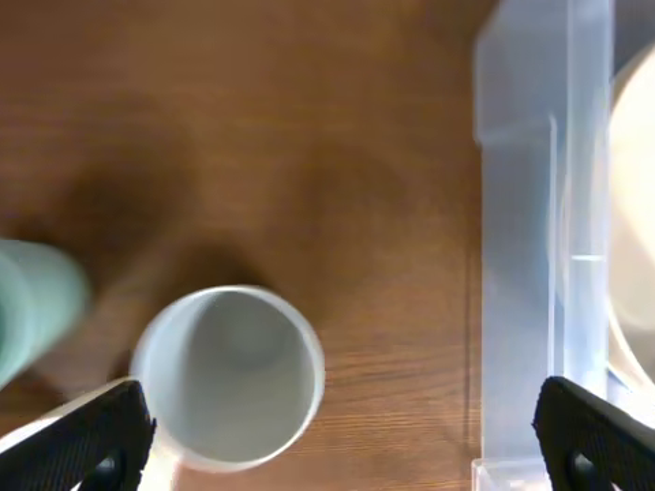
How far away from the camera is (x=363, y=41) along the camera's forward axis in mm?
278

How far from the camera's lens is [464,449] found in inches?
11.24

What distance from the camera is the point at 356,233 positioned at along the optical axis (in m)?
0.280

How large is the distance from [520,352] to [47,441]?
278 millimetres

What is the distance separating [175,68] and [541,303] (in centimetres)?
27.5

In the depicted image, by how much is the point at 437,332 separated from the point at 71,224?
23.5 centimetres

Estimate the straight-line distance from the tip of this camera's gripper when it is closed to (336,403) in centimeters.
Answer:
19.7

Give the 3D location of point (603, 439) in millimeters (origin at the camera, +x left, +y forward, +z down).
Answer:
(-45, 70, 32)

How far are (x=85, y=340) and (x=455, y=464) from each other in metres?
0.246

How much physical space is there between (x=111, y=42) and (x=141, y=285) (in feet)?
0.484

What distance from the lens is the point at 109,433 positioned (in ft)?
0.265

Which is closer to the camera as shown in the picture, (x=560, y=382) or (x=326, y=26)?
(x=560, y=382)

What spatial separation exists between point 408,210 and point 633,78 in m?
0.135

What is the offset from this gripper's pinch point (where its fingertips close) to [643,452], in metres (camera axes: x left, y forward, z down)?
(-0.042, -0.034, -0.004)

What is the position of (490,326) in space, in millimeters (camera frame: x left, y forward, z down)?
(-107, 284, 53)

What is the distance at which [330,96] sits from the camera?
27.7 cm

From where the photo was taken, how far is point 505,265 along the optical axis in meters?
0.283

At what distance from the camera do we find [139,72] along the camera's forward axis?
271 mm

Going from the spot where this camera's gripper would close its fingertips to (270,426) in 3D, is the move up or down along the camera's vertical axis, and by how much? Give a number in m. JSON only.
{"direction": "down", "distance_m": 0.053}

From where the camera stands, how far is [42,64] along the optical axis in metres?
0.269

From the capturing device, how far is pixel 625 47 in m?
0.284

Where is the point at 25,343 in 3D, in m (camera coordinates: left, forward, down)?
(0.126, 0.189, 0.041)

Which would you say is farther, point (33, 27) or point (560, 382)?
point (33, 27)

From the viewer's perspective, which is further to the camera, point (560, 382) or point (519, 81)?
point (519, 81)

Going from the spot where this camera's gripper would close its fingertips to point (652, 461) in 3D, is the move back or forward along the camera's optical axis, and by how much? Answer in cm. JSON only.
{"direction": "back", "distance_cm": 3.6}
